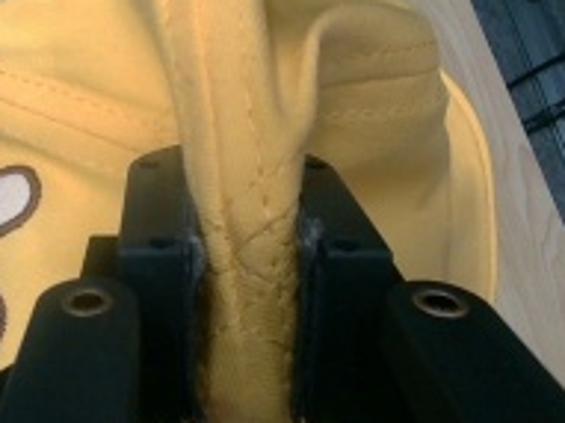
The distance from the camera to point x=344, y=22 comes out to 0.115 meters.
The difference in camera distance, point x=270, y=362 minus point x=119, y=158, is -0.027 meters.
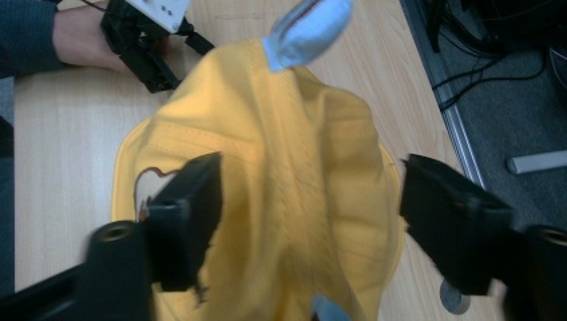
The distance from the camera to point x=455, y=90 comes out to 1.326 meters.
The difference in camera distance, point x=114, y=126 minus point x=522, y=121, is -0.996 meters.
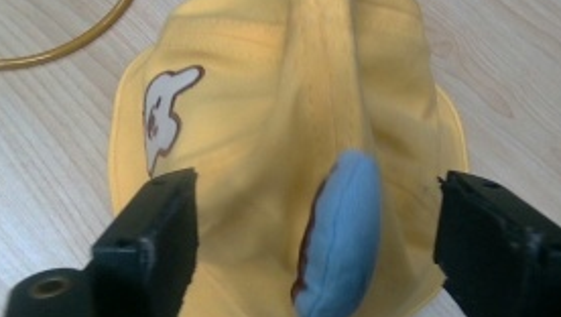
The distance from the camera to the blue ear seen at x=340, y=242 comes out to 0.100 meters.
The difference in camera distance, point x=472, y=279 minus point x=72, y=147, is -0.151 meters.
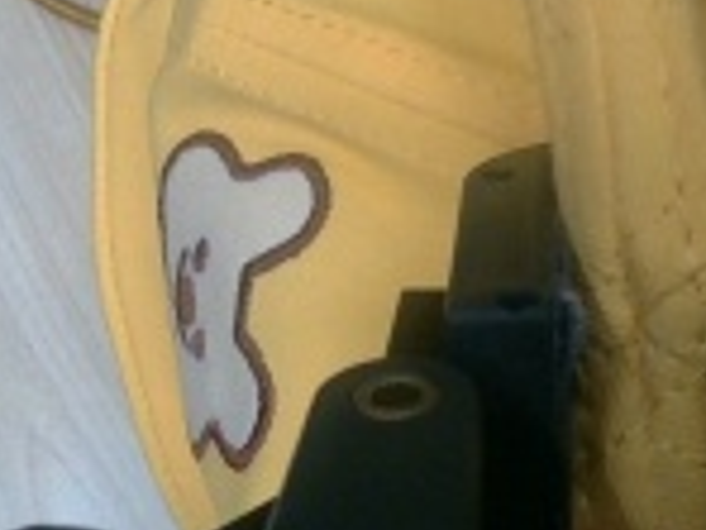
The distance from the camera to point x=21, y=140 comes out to 0.332 meters.
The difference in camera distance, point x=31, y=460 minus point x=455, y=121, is 0.200 meters.
